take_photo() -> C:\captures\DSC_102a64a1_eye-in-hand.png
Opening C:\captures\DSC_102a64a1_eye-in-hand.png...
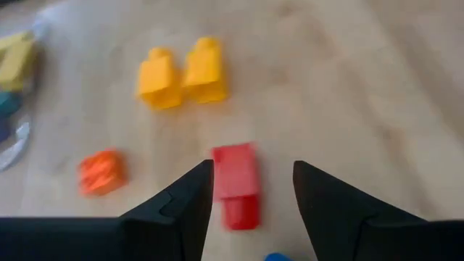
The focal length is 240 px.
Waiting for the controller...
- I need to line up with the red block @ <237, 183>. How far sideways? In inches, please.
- Left by 0.3 in.
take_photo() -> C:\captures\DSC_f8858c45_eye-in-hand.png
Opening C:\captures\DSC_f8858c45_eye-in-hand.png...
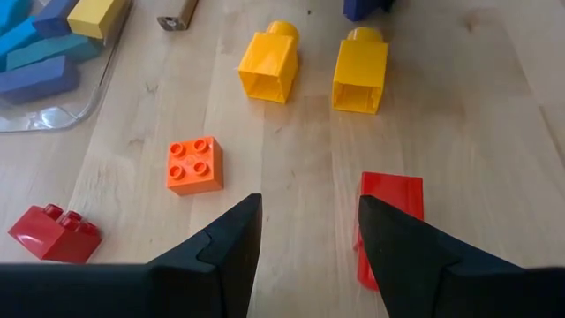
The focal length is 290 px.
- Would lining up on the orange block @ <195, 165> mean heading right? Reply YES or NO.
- NO.
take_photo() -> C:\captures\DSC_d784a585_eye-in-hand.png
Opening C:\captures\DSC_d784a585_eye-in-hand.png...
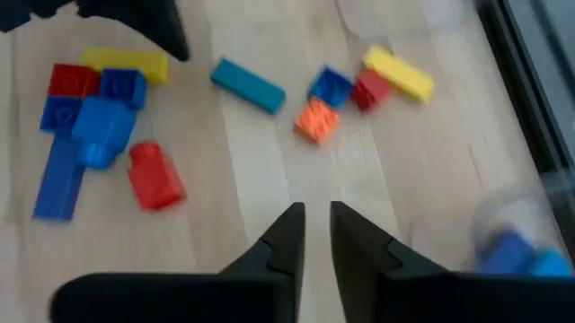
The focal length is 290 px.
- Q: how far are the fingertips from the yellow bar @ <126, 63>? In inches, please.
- Approx. 10.2 in.
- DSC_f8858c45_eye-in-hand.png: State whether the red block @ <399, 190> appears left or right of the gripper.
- Right.
